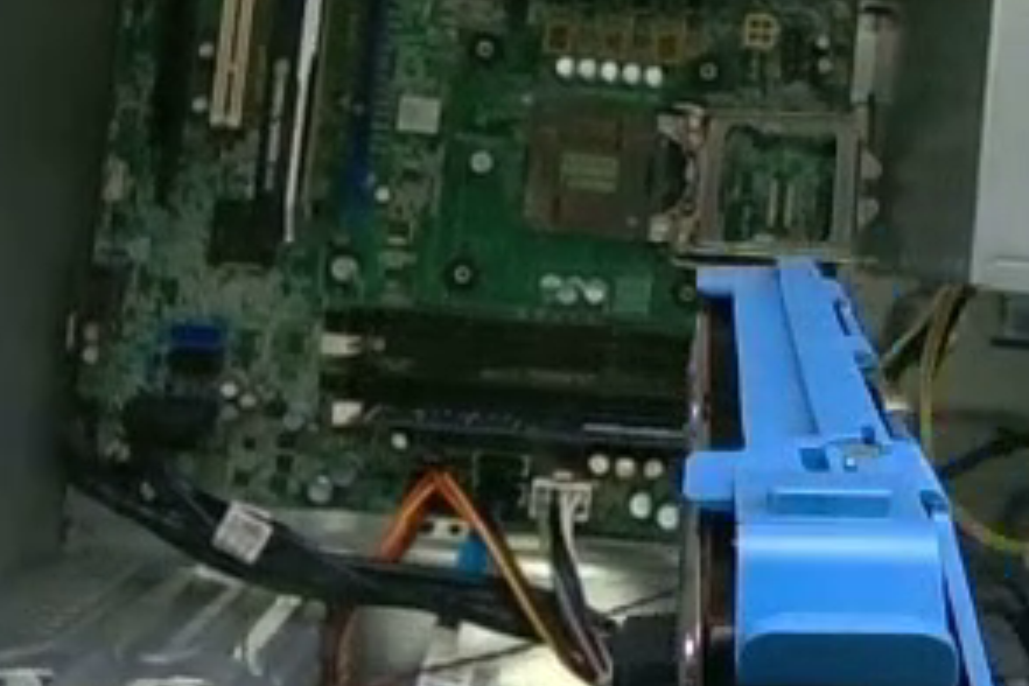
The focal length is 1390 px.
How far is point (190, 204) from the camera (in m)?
0.45
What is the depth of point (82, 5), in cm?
41.8
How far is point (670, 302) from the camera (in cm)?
46.5
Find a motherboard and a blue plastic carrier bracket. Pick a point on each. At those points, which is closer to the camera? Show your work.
Motherboard: at (456, 85), depth: about 46.4 cm
Blue plastic carrier bracket: at (859, 670), depth: about 11.8 cm
Compare the depths: 11.8 < 46.4
Closer to the camera: blue plastic carrier bracket
